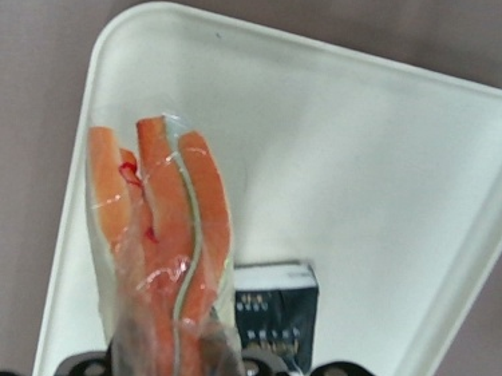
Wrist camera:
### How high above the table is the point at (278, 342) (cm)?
3.0

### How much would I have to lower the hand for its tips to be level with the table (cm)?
13.6

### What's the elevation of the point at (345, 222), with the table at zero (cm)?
0.0

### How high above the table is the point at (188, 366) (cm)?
18.4

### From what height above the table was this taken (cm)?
25.9

